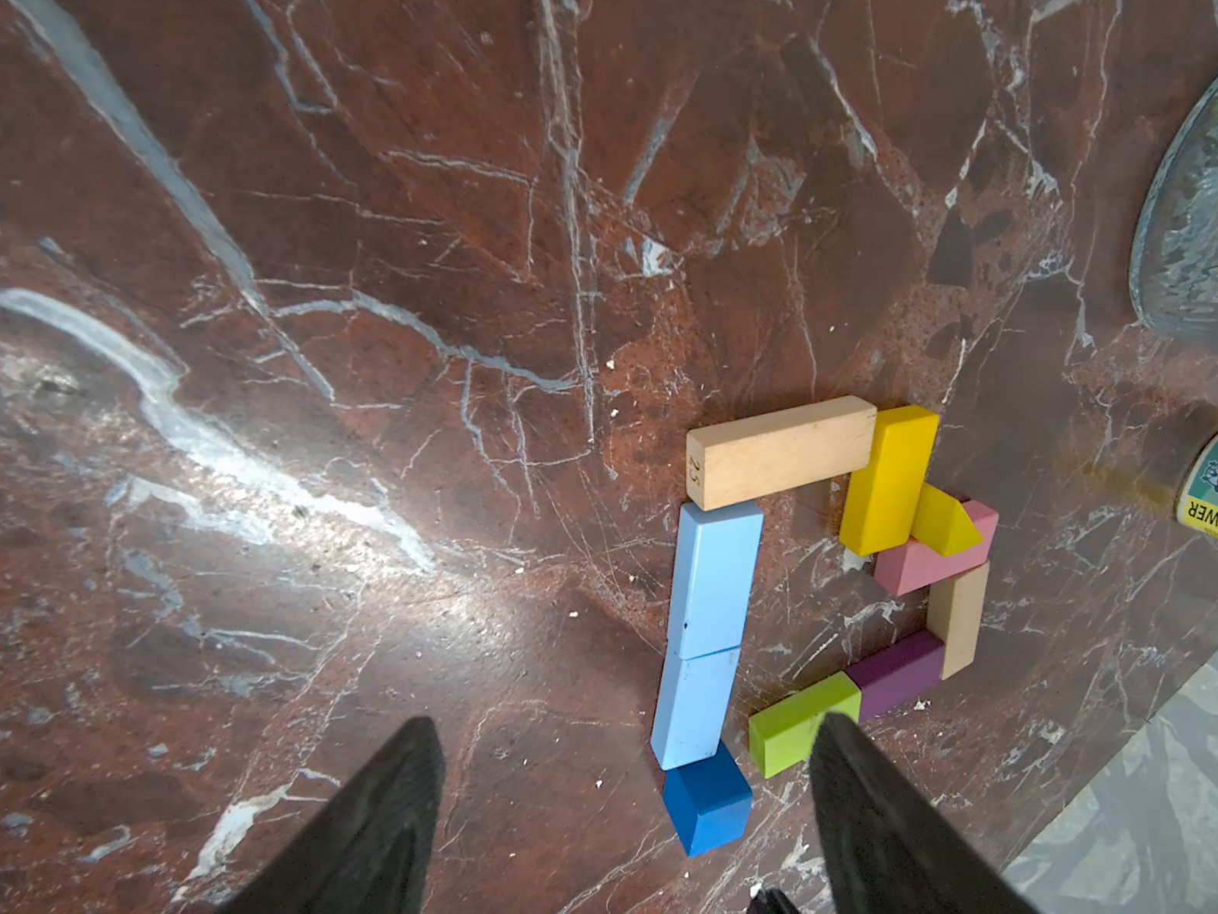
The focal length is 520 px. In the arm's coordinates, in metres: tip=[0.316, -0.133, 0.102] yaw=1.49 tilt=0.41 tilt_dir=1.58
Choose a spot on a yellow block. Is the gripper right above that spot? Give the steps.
Yellow block: at (879, 511)
Spot straight below the gripper: (517, 497)
Offset right in the image ≈ 0.151 m
Offset up in the image ≈ -0.033 m
Image right, in the arm's axes = (cos(yaw), sin(yaw)) = (cos(1.49), sin(1.49)) = (0.081, 0.997)
Image up, in the arm's axes = (-sin(yaw), cos(yaw)) = (-0.997, 0.081)
Move = offset right × image right + offset up × image up = 0.151 × (0.081, 0.997) + (-0.033) × (-0.997, 0.081) = (0.045, 0.148) m
New position = tip + move = (0.316, -0.133) + (0.045, 0.148) = (0.361, 0.015) m
Distance to move = √(0.045² + 0.148²) = 0.155 m
Lined up (within 0.02 m)? 0.155 ≥ 0.02, so no
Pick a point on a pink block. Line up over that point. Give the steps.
Pink block: at (910, 565)
Spot straight below the gripper: (517, 497)
Offset right in the image ≈ 0.177 m
Offset up in the image ≈ -0.066 m
Image right, in the arm's axes = (cos(yaw), sin(yaw)) = (cos(1.49), sin(1.49)) = (0.081, 0.997)
Image up, in the arm's axes = (-sin(yaw), cos(yaw)) = (-0.997, 0.081)
Move = offset right × image right + offset up × image up = 0.177 × (0.081, 0.997) + (-0.066) × (-0.997, 0.081) = (0.080, 0.171) m
New position = tip + move = (0.316, -0.133) + (0.080, 0.171) = (0.396, 0.038) m
Distance to move = √(0.080² + 0.171²) = 0.189 m
Lined up before the move (within 0.02 m)? 0.189 ≥ 0.02, so no
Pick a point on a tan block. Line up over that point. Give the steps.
Tan block: at (956, 597)
Spot straight below the gripper: (517, 497)
Offset right in the image ≈ 0.222 m
Offset up in the image ≈ -0.099 m
Image right, in the arm's axes = (cos(yaw), sin(yaw)) = (cos(1.49), sin(1.49)) = (0.081, 0.997)
Image up, in the arm's axes = (-sin(yaw), cos(yaw)) = (-0.997, 0.081)
Move = offset right × image right + offset up × image up = 0.222 × (0.081, 0.997) + (-0.099) × (-0.997, 0.081) = (0.117, 0.213) m
New position = tip + move = (0.316, -0.133) + (0.117, 0.213) = (0.433, 0.080) m
Distance to move = √(0.117² + 0.213²) = 0.243 m
Lined up before the move (within 0.02 m)? 0.243 ≥ 0.02, so no
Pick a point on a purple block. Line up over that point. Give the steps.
Purple block: at (900, 671)
Spot straight below the gripper: (517, 497)
Offset right in the image ≈ 0.194 m
Offset up in the image ≈ -0.139 m
Image right, in the arm's axes = (cos(yaw), sin(yaw)) = (cos(1.49), sin(1.49)) = (0.081, 0.997)
Image up, in the arm's axes = (-sin(yaw), cos(yaw)) = (-0.997, 0.081)
Move = offset right × image right + offset up × image up = 0.194 × (0.081, 0.997) + (-0.139) × (-0.997, 0.081) = (0.154, 0.182) m
New position = tip + move = (0.316, -0.133) + (0.154, 0.182) = (0.470, 0.049) m
Distance to move = √(0.154² + 0.182²) = 0.238 m
Lined up before the move (within 0.02 m)? 0.238 ≥ 0.02, so no
